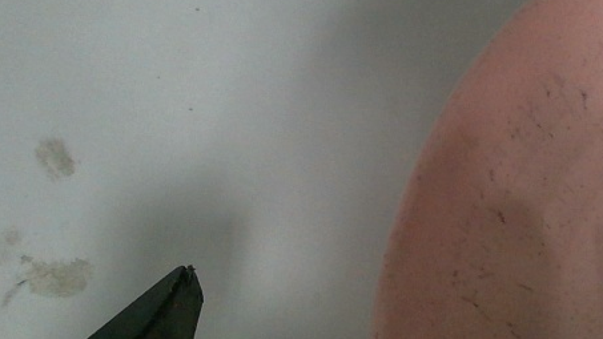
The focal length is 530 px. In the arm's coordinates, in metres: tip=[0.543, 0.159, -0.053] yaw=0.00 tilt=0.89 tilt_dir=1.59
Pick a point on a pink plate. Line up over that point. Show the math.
Pink plate: at (597, 208)
Spot straight below the gripper: (396, 284)
Error right in the picture ≈ 0.045 m
Error up in the picture ≈ 0.017 m
Picture right, in the arm's axes = (cos(yaw), sin(yaw)) = (cos(0.00), sin(0.00)) = (1.000, 0.000)
Picture up, in the arm's axes = (-sin(yaw), cos(yaw)) = (0.000, 1.000)
Move = error right * picture right + error up * picture up = 0.045 * (1.000, 0.000) + 0.017 * (0.000, 1.000) = (0.045, 0.017) m
New position = tip + move = (0.543, 0.159) + (0.045, 0.017) = (0.588, 0.176) m
Distance to move = sqrt(0.045^2 + 0.017^2) = 0.048 m
Lined up already (within 0.02 m)? 0.048 >= 0.02, so no
